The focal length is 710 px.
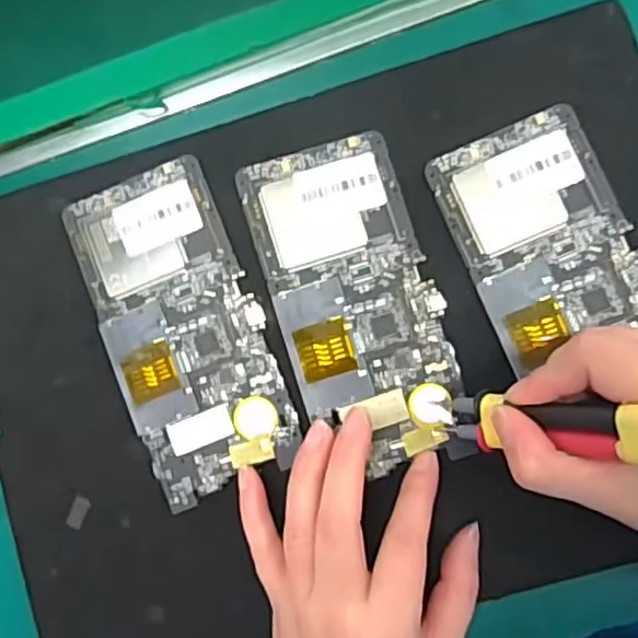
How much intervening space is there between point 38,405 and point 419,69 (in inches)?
9.73

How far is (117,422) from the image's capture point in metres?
0.34

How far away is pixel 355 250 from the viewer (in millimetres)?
328

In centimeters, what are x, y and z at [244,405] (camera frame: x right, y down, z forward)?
(-3.5, 4.0, 32.8)

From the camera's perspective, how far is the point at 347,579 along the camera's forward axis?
0.28 metres

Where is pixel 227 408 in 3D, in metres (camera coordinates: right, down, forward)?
(-0.043, 0.042, 0.329)

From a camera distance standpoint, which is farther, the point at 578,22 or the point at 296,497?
the point at 578,22

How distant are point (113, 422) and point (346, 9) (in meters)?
0.23

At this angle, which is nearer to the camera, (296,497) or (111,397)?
(296,497)

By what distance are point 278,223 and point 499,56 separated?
13.3 centimetres

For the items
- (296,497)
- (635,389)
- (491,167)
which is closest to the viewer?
(635,389)

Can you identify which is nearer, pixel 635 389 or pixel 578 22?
pixel 635 389

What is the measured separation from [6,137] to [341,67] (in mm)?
172

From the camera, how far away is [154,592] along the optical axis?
13.37 inches

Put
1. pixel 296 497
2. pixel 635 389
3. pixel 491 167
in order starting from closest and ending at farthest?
pixel 635 389 < pixel 296 497 < pixel 491 167

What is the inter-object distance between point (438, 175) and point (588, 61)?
3.53 inches

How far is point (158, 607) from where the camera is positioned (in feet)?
1.11

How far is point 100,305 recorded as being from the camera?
339mm

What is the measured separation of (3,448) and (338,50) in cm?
25.6

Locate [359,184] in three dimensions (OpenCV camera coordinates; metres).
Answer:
(0.019, -0.063, 0.330)

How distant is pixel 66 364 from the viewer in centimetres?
34.5

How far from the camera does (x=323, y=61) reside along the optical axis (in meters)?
0.35

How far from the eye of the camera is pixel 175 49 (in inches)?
13.56
